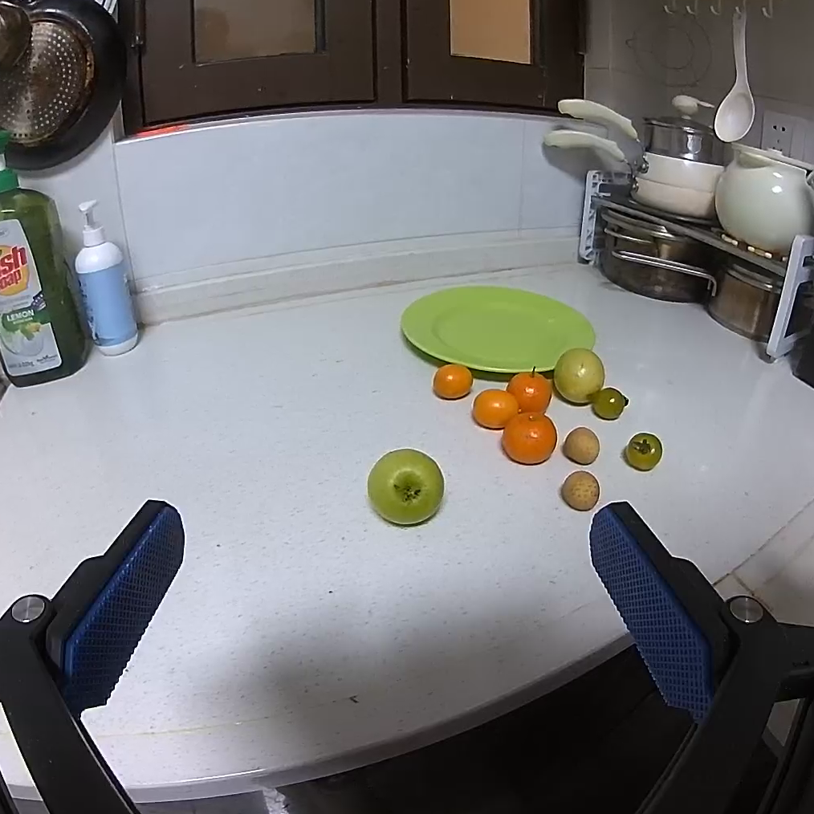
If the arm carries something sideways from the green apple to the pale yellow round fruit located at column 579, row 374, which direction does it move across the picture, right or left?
Right
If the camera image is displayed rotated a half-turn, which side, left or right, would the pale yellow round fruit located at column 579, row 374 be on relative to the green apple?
Left
